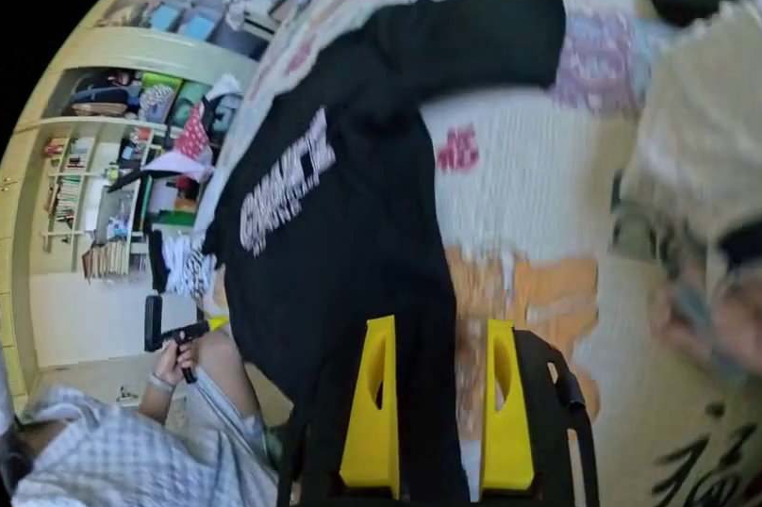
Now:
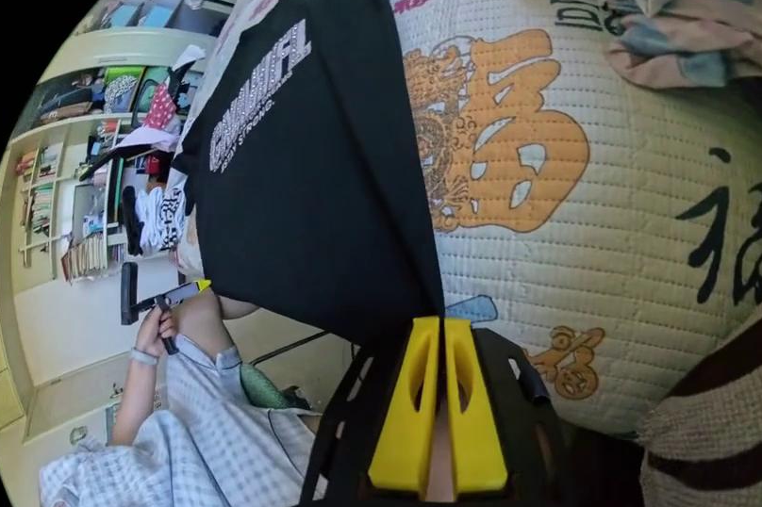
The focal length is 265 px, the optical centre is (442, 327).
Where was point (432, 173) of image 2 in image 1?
[465, 388]
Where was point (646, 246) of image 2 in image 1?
[620, 480]
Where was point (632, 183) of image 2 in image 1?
[625, 436]
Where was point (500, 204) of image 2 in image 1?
hidden
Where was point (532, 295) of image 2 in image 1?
hidden
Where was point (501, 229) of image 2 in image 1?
hidden
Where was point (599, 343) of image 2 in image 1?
out of view
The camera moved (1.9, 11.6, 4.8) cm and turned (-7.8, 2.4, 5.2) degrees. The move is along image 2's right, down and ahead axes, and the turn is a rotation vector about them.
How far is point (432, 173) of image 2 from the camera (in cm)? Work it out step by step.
Match in image 1: (465, 388)
Lens distortion: too large to triangulate
Estimated depth: about 15.5 cm
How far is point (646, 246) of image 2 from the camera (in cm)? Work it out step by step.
Match in image 1: (620, 480)
Lens distortion: too large to triangulate
Estimated depth: about 11.0 cm
